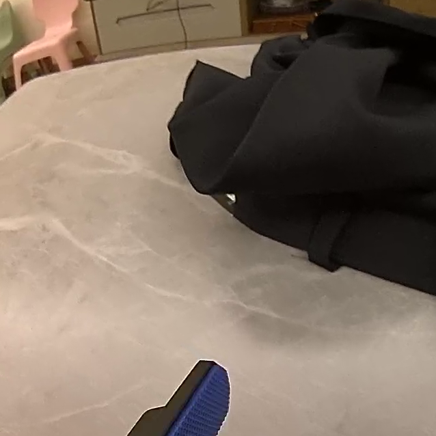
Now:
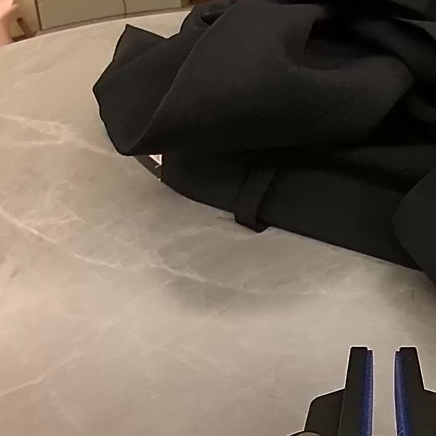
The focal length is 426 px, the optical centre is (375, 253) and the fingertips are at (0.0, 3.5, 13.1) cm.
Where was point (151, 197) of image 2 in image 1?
[223, 232]
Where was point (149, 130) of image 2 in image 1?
[228, 171]
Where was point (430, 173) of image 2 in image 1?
out of view
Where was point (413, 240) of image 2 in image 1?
out of view
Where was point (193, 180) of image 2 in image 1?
[267, 217]
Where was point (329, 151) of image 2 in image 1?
[402, 195]
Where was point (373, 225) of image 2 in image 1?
out of view
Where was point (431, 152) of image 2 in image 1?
out of view
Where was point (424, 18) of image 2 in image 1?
out of view
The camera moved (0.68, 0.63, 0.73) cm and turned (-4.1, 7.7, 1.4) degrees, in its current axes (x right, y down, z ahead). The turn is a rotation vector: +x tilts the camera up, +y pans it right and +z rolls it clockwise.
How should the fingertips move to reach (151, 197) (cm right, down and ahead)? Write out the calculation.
Match in image 1: (223, 232)
Lens distortion: too large to triangulate
Depth ≈ 24.2 cm
Right of the camera ≈ -14.3 cm
Down from the camera ≈ -3.6 cm
From the fingertips = (right, down, depth) − fingertips = (-14.3, -3.6, 24.2) − (0.0, 3.5, 13.1) = (-14.3, -7.1, 11.1) cm
Would the fingertips close on that exact spot? no
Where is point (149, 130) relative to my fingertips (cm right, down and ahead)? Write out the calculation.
Match in image 1: (228, 171)
Lens distortion: too large to triangulate
Depth ≈ 17.2 cm
Right of the camera ≈ -10.5 cm
Down from the camera ≈ -5.7 cm
From the fingertips = (right, down, depth) − fingertips = (-10.5, -5.7, 17.2) − (0.0, 3.5, 13.1) = (-10.5, -9.2, 4.1) cm
Would the fingertips close on that exact spot? no
